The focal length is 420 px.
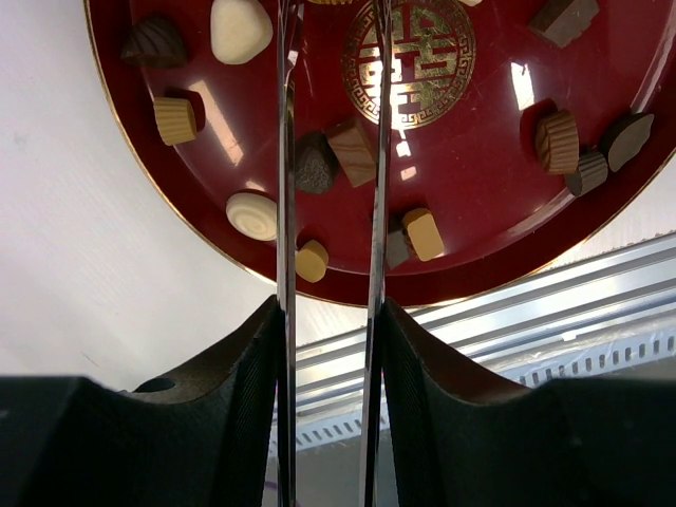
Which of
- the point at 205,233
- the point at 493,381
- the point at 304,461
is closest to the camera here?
the point at 493,381

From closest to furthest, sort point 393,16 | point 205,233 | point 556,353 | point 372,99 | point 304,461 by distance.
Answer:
point 393,16
point 372,99
point 205,233
point 556,353
point 304,461

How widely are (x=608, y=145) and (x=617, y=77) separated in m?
0.035

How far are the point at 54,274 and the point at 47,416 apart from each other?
1.043 ft

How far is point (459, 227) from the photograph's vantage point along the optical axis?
0.270 meters

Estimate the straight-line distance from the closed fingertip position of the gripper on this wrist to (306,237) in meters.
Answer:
0.128

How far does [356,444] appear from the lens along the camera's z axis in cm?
41.5

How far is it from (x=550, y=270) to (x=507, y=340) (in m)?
0.072

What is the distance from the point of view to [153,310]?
0.314 meters

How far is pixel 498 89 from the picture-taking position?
223mm

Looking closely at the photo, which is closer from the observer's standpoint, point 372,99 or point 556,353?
point 372,99

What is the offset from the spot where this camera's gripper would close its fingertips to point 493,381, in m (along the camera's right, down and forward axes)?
(0.032, 0.005, -0.074)

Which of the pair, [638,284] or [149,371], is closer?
[638,284]

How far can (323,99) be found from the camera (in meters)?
0.225

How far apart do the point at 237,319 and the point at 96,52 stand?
0.198m

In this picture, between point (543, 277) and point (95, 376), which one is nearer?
point (543, 277)

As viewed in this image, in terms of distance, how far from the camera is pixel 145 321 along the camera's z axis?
0.321m

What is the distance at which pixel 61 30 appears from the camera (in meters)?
0.207

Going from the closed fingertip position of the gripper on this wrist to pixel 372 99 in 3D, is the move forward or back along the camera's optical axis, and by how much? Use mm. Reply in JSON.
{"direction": "forward", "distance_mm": 75}

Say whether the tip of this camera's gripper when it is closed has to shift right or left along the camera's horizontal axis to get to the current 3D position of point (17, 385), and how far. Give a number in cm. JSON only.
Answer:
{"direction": "left", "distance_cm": 2.4}

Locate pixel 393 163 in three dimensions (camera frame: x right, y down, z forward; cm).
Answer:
(3.2, -5.5, 24.6)

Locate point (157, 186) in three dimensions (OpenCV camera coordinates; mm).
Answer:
(-100, -38, 228)

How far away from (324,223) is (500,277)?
120mm

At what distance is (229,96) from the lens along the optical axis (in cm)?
22.3

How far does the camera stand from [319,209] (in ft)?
0.861

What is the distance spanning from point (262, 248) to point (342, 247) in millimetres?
53

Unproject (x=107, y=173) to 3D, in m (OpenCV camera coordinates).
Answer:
(-0.142, -0.050, 0.251)
